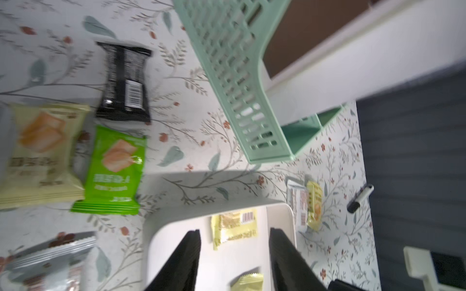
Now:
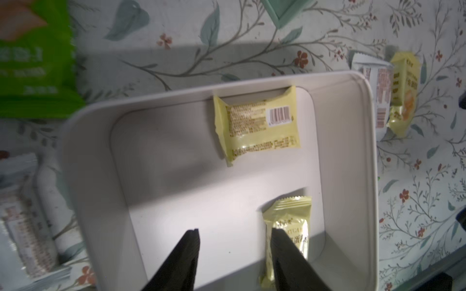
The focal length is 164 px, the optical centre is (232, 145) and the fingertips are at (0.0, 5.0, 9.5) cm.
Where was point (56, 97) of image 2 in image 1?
[128, 203]
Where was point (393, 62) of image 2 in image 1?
[307, 186]
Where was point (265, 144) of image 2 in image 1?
[238, 235]
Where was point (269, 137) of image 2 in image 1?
[240, 231]
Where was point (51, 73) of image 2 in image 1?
[129, 189]
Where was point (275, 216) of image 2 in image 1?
[239, 289]
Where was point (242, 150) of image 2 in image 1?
[224, 239]
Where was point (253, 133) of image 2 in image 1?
[232, 228]
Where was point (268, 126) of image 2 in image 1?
[240, 224]
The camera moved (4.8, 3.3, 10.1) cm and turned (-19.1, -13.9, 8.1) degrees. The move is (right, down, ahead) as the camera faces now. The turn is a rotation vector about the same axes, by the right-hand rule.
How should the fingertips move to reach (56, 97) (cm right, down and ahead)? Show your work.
Match in image 1: (128, 203)
Lens distortion: small
With the camera's turn undone = (128, 203) rotated by (19.1, 13.9, -8.1) degrees = (186, 152)
Parallax in x = 186 - 56 = 130 px
Pixels from centre = 186 - 232 = -46 px
Depth = (focal length · move right - pixels from centre · move ahead) / parallax = (164 · 4.8 - (-46) · 10.1) / 130 = (787.2 - (-464.6)) / 130 = 1251.8 / 130 = 9.6 cm
Right of the camera = (x - centre x) · depth / focal length = (56 - 232) · 9.6 / 164 = -10.3 cm
Down from the camera = (y - centre y) · depth / focal length = (97 - 145) · 9.6 / 164 = -2.8 cm
From the fingertips = (right, down, depth) - fingertips = (-10.3, -2.8, 9.6) - (0.0, 5.0, 9.5) = (-10.3, -7.8, 0.1) cm
Between the fingers? no
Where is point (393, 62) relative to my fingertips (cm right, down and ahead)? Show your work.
Match in image 1: (307, 186)
Lens distortion: small, but non-square pixels can throw off triangulation
Depth by eye ≈ 18.5 cm
Right of the camera ≈ 18.3 cm
Down from the camera ≈ -8.8 cm
From the fingertips = (right, down, depth) - fingertips = (18.3, -8.8, 18.5) - (0.0, 5.0, 9.5) = (18.3, -13.8, 9.0) cm
Between the fingers? no
